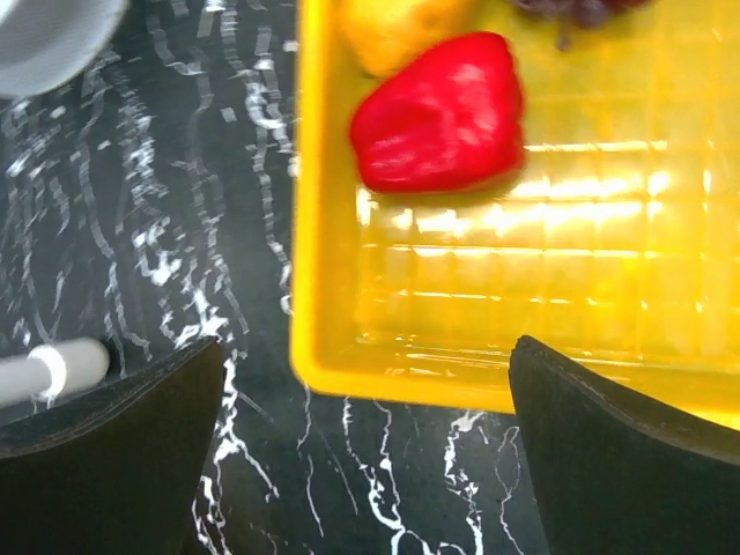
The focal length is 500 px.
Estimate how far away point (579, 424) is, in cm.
9.9
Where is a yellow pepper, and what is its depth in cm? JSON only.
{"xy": [393, 28], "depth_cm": 24.1}
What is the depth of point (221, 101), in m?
0.331
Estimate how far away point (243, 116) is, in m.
0.327
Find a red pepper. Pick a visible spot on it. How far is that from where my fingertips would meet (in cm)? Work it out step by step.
Where the fingertips would meet: at (365, 347), depth ≈ 14.9 cm
Red pepper: at (437, 141), depth ≈ 22.8 cm
Ahead = object depth − fingertip depth = 22.8 − 14.9 = 7.9 cm
Right of the fingertips ≈ 3.2 cm
Down from the fingertips ≈ -8.3 cm
Straight-line distance = √(ahead² + right² + down²) = √(7.9² + 3.2² + (-8.3)²) = 11.9 cm
